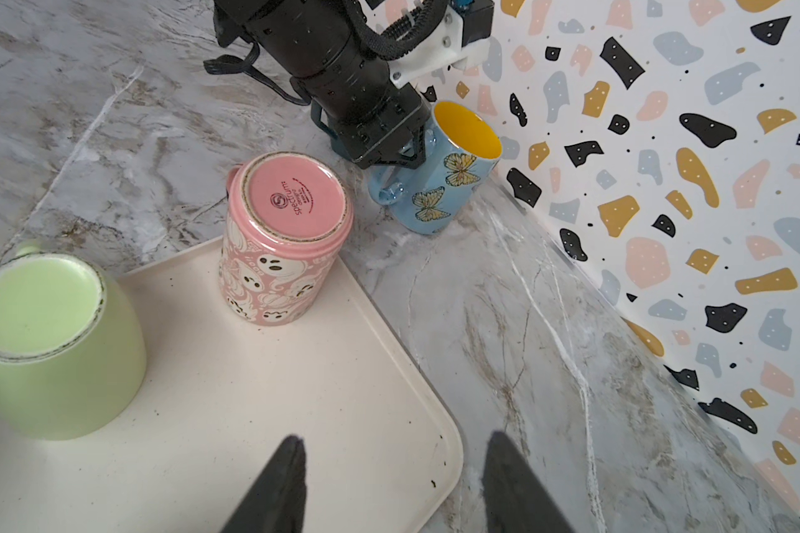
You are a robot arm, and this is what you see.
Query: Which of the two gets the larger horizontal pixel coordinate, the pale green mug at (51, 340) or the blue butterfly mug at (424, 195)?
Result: the blue butterfly mug
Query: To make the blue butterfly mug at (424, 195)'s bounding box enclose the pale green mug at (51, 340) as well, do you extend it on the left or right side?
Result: left
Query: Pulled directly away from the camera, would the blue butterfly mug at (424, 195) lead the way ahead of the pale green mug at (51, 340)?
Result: yes
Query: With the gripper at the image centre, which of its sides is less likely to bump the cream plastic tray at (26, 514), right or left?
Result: right
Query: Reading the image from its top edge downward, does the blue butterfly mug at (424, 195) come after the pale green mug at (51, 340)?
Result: no
